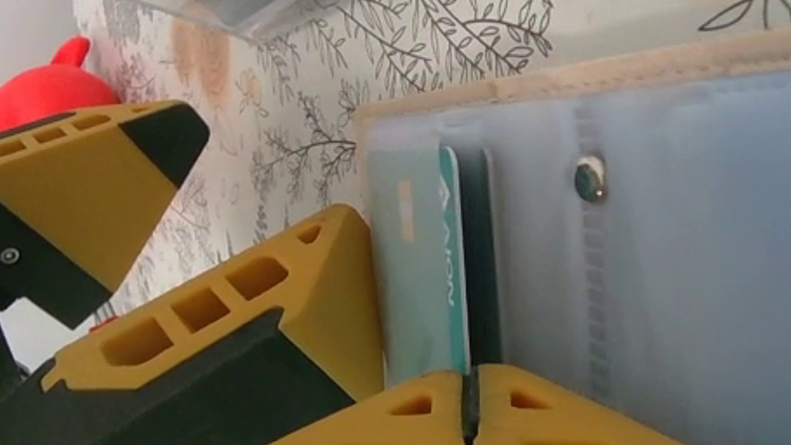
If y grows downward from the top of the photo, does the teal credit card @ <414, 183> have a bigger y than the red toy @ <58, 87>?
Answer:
yes
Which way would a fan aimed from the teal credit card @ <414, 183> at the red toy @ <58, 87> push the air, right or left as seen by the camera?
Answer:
left
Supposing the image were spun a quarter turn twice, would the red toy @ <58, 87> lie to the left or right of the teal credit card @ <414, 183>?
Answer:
right
